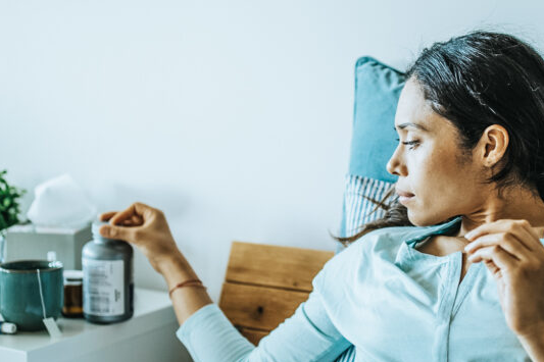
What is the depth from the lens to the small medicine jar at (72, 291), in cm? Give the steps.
Edge pixels: (72, 270), (72, 318)
Actual size parallel to the image plane ≈ 9.7 cm
Size in pixels = 318 − 270 = 48 px
Focal length ≈ 740 px
Depth = focal length × actual size / size in pixels = 740 × 9.7 / 48 = 149.5 cm
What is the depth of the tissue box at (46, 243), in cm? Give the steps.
Edge pixels: (5, 238), (91, 237)
Actual size parallel to the image plane ≈ 18.7 cm
Size in pixels = √((91 − 5)² + (238 − 237)²) = 86 px
Depth = focal length × actual size / size in pixels = 740 × 18.7 / 86 = 160.9 cm
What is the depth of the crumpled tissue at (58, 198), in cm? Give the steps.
Edge pixels: (26, 213), (97, 213)
Actual size parallel to the image plane ≈ 16.0 cm
Size in pixels = 97 − 26 = 71 px
Depth = focal length × actual size / size in pixels = 740 × 16.0 / 71 = 166.8 cm
